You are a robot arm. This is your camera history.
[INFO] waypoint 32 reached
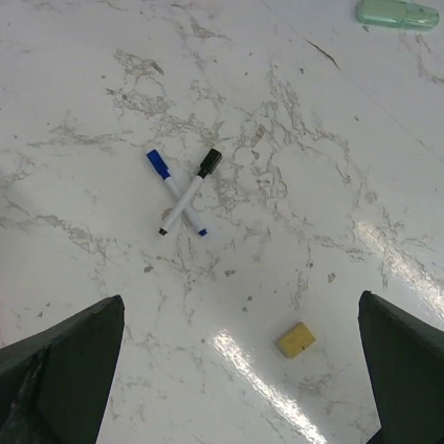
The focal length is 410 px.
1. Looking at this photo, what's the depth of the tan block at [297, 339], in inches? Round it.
16in.
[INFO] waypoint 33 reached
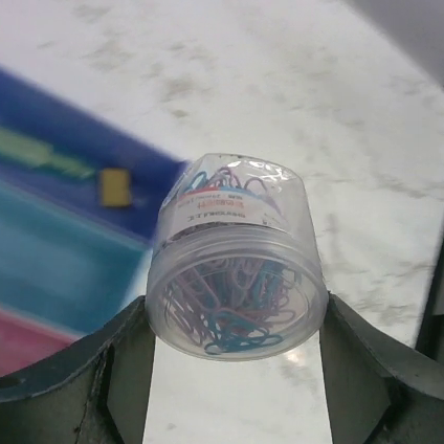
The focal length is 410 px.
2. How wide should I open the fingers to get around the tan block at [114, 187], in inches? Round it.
1in.
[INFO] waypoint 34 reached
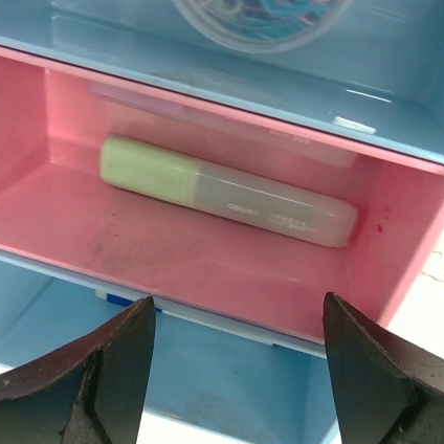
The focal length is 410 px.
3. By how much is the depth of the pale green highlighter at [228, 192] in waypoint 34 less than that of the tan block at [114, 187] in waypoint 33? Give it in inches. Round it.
6in.
